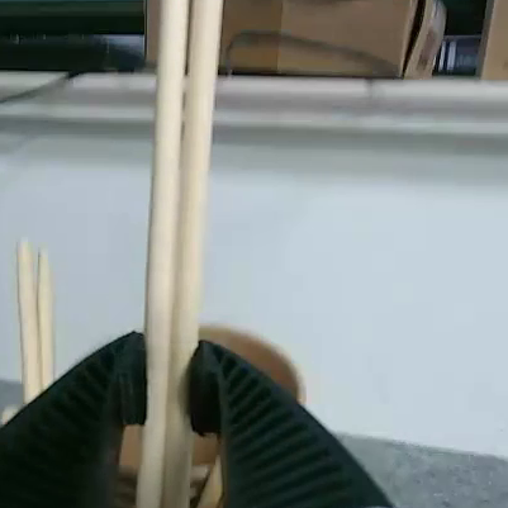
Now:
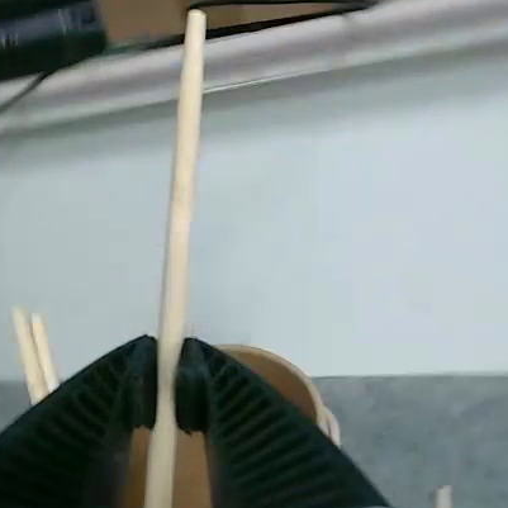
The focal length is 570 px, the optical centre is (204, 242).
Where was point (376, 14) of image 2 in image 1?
[397, 88]
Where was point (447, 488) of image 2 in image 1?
out of view
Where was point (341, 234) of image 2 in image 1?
[319, 289]
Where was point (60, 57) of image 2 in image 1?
[96, 61]
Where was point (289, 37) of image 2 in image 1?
[314, 90]
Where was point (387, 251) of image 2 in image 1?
[359, 314]
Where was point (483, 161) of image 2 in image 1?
[464, 247]
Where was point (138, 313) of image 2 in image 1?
[104, 327]
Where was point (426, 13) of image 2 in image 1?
[441, 97]
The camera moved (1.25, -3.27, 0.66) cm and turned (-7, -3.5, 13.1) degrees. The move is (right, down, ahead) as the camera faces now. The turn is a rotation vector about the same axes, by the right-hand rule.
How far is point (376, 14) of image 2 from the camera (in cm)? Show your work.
Same point in image 1: (397, 88)
Lens distortion: small
Without the rotation = (397, 88) rotated by (7, 3.5, -13.1) degrees = (395, -41)
Disparity in y = -41 − 14 = -55 px
Pixels from centre = -41 − 242 = -283 px
Depth = (focal length × move down − pixels from centre × move ahead) / disparity = (570 × (-3.27) − (-283) × 0.66) / (-55) = (-1863.9 − (-186.78)) / (-55) = -1677.12 / (-55) = 30.5 cm
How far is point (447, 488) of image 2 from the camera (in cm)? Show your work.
Same point in image 1: out of view, so can't triangulate
Depth ≈ 34.1 cm
